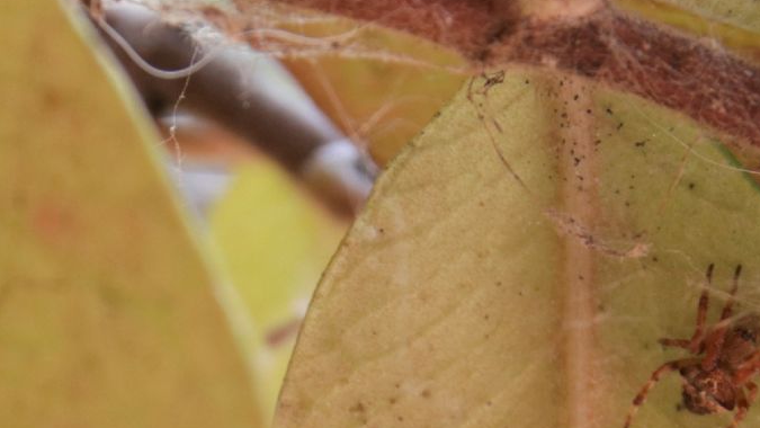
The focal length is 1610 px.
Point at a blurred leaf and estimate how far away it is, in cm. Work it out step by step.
Position in the image: (271, 255)
Endpoints: (262, 161), (271, 401)
Size in pixels = √((271 − 262)² + (401 − 161)²) = 240 px
Actual size ≈ 1.6 cm
Depth = focal length × actual size / size in pixels = 1610 × 1.6 / 240 = 10.7 cm
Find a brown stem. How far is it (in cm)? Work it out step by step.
Position in the image: (234, 100)
Endpoints: (91, 10), (369, 186)
Size in pixels = √((369 − 91)² + (186 − 10)²) = 329 px
Actual size ≈ 1.8 cm
Depth = focal length × actual size / size in pixels = 1610 × 1.8 / 329 = 8.8 cm
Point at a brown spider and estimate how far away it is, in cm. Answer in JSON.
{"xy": [727, 364], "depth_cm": 6.7}
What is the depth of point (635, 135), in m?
0.062
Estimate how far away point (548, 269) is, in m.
0.062
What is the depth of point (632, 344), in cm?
6.3
